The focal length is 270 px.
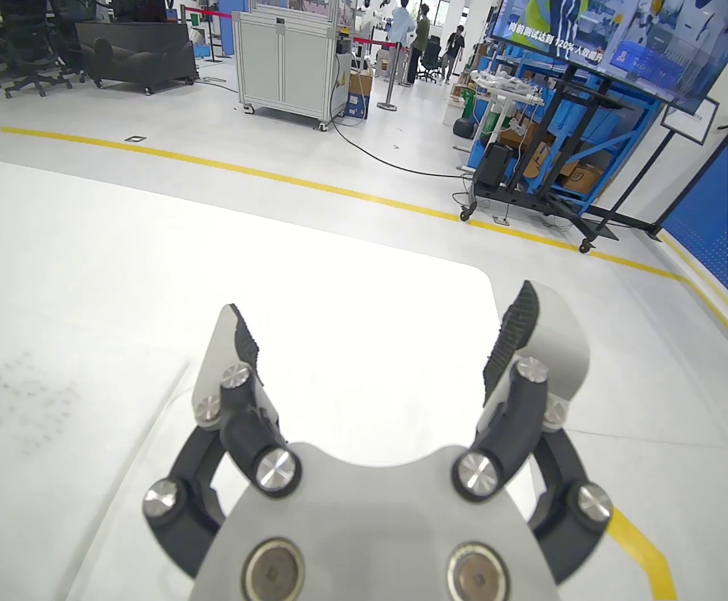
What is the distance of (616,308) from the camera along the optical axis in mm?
1511

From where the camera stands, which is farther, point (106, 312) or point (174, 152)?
point (174, 152)

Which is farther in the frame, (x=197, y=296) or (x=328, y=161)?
(x=328, y=161)

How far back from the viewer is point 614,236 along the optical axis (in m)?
2.158

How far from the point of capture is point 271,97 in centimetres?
267.5

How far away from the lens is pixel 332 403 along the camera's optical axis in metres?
0.260

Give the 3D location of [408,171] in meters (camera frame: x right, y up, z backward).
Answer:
(0.327, 1.036, -2.451)

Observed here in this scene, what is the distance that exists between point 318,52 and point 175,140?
1.504 meters

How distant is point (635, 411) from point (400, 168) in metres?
2.277

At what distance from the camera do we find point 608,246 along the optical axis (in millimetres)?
2027

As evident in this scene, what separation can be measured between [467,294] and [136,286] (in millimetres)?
442

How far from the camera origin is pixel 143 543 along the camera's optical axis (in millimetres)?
165

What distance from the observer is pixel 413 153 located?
2.790 meters

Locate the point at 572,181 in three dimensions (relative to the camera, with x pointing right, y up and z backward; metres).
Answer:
(1.694, 0.884, -2.272)

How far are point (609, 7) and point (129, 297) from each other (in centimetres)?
234.5

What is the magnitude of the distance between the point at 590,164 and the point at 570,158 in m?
0.234

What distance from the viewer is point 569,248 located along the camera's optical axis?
6.228 feet

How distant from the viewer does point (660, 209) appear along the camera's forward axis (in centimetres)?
233.9

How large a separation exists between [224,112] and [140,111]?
2.870ft

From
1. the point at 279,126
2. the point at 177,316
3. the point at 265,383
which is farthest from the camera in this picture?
the point at 279,126

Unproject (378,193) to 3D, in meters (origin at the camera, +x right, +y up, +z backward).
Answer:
(0.049, 0.702, -2.073)

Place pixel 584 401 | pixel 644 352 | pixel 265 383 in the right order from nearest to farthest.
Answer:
pixel 265 383 < pixel 584 401 < pixel 644 352

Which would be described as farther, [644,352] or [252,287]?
[644,352]
